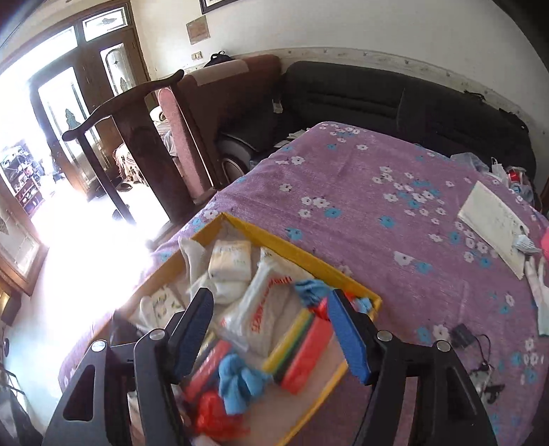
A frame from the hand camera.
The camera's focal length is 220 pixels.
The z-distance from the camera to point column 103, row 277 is 118.5 cm.
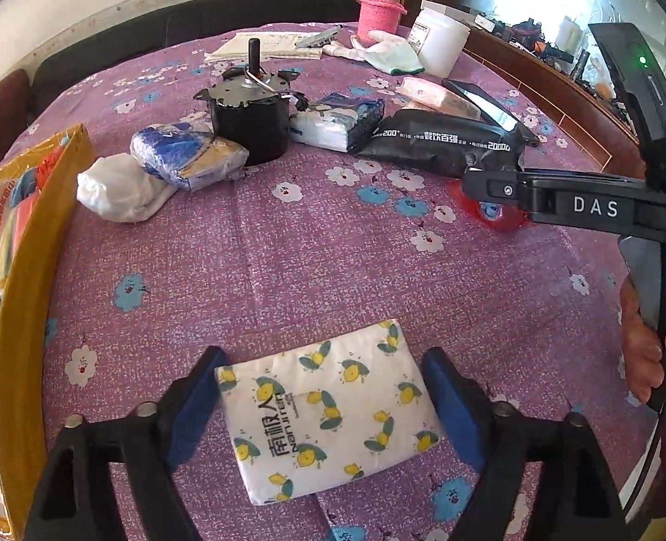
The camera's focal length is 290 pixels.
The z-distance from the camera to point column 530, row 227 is 18.9 cm.
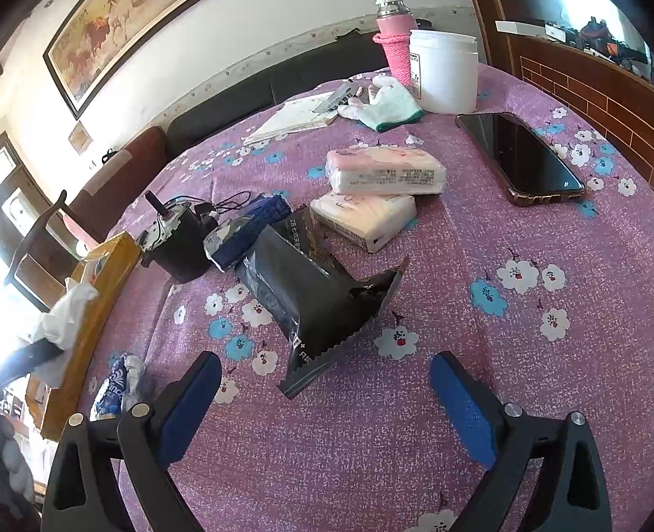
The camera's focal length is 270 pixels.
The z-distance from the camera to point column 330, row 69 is 112.7 cm.
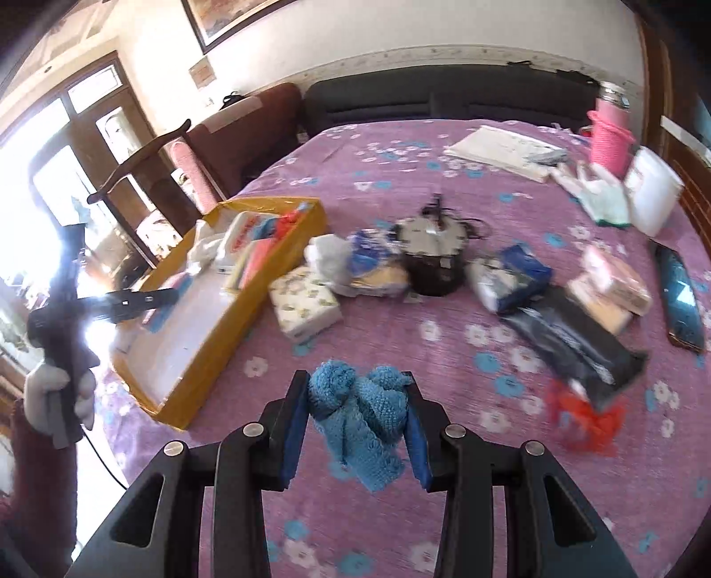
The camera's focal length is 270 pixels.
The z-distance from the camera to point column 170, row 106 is 183.0 cm.
